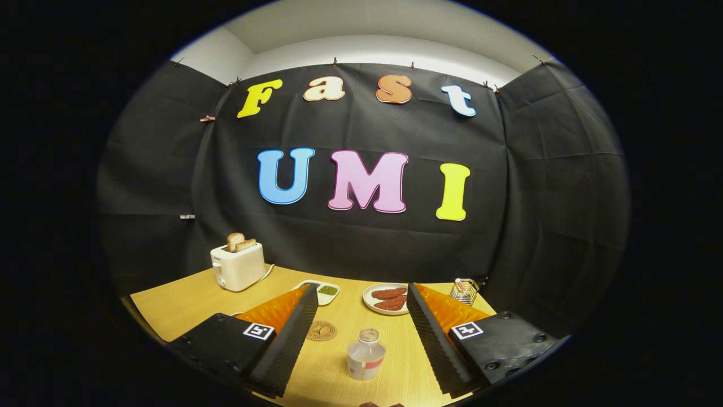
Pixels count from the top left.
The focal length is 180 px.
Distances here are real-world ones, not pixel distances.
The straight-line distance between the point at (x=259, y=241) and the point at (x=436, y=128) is 110.4 centimetres.
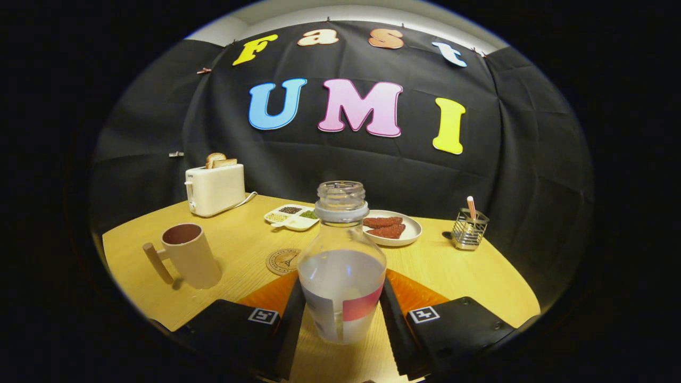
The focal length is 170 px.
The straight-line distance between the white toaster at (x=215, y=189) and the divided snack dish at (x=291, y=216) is 27.1 centimetres.
